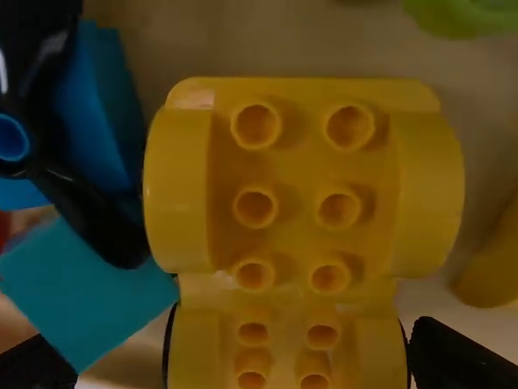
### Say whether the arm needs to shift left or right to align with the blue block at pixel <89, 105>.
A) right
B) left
B)

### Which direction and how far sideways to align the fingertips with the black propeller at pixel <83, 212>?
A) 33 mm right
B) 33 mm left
B)

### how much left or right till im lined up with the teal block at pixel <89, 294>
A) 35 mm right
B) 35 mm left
B)

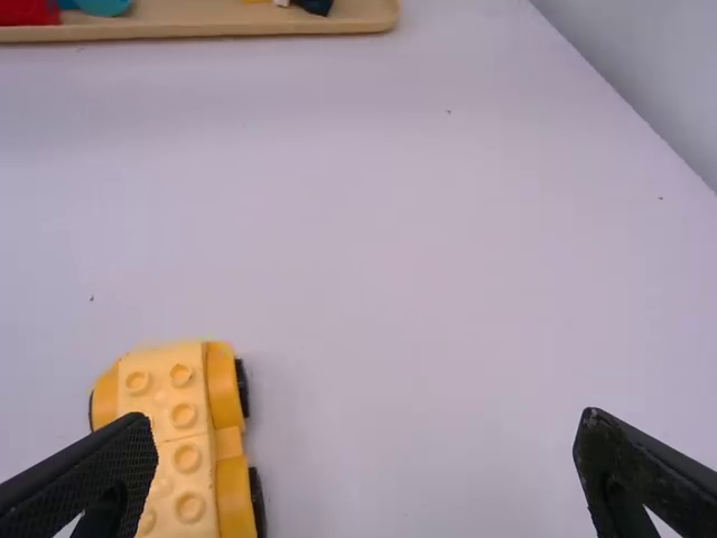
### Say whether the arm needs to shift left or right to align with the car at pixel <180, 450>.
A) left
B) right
A)

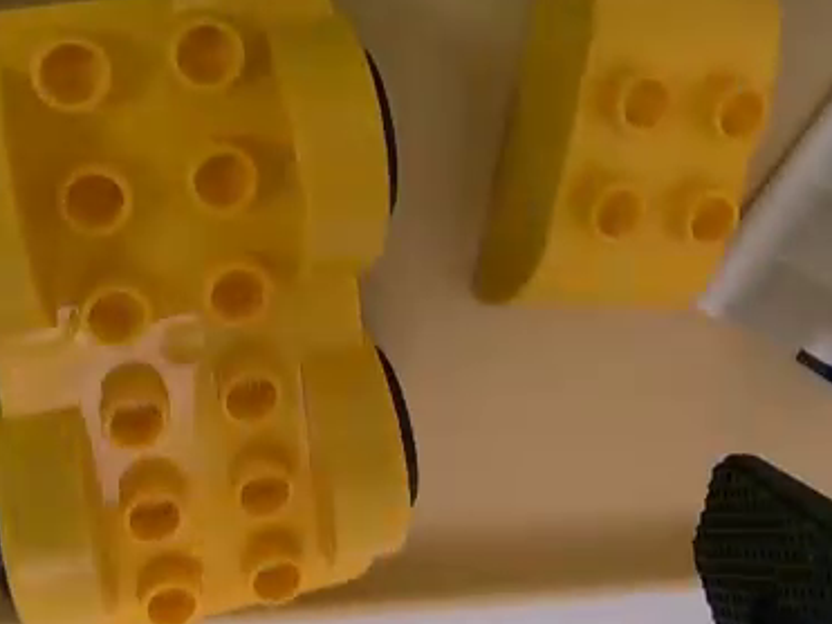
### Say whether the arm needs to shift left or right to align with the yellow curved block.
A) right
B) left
A)

